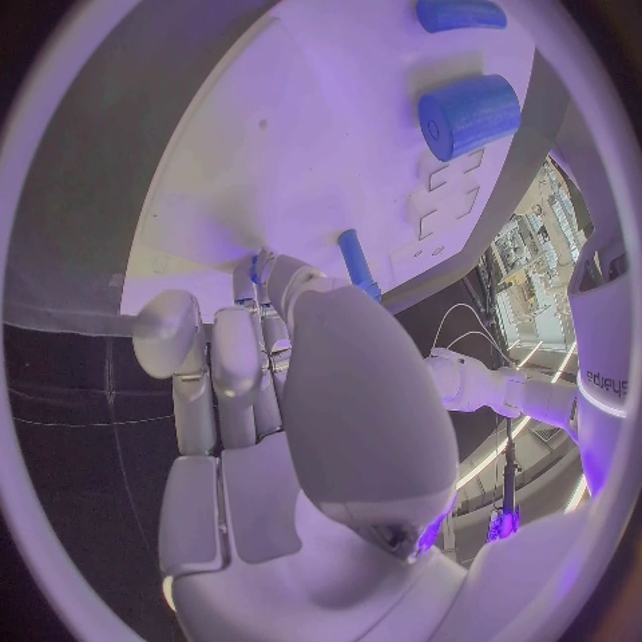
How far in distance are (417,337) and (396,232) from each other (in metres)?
0.662

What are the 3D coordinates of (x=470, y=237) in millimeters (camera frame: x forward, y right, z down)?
(250, 291, -124)

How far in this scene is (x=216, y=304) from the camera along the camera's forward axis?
0.184 meters

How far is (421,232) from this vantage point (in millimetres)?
150

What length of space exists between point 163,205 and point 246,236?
0.197 ft

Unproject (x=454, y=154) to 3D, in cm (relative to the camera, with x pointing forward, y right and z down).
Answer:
(6.2, 7.3, -7.0)

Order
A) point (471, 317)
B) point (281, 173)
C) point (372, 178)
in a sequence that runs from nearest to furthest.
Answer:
point (281, 173), point (372, 178), point (471, 317)

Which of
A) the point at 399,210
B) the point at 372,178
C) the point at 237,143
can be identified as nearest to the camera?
the point at 237,143

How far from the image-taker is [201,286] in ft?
0.498

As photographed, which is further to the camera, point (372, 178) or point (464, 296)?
point (464, 296)

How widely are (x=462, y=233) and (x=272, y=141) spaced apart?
306mm

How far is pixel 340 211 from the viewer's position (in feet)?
0.431

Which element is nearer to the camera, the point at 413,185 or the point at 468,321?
the point at 413,185

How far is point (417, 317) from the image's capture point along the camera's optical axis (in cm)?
71.0

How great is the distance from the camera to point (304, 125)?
69 mm

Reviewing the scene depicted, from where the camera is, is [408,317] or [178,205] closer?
[178,205]

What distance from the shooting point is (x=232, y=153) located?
69mm

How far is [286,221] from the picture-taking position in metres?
0.122

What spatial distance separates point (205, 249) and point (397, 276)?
286 mm

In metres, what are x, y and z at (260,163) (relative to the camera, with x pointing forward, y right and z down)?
(0.080, -0.029, -0.067)

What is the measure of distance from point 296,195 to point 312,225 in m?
0.031

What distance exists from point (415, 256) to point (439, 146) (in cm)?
18.6

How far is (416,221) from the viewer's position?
14.2cm
